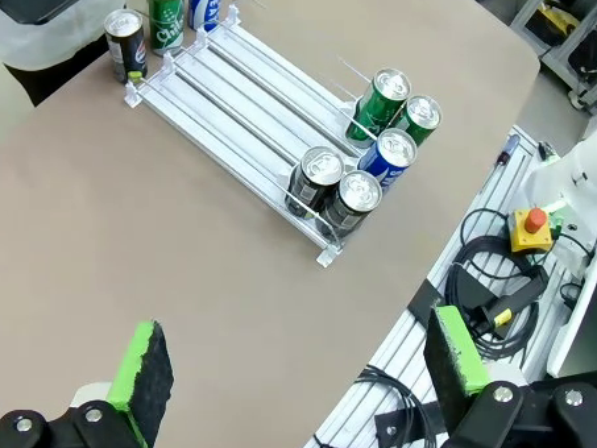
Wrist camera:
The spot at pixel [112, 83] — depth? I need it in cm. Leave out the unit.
66.3
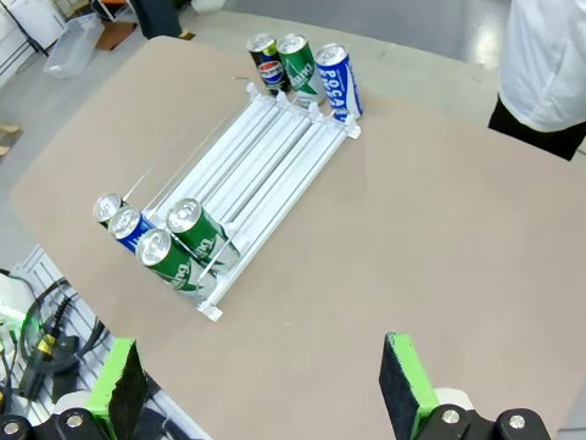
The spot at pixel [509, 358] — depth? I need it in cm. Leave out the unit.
47.1
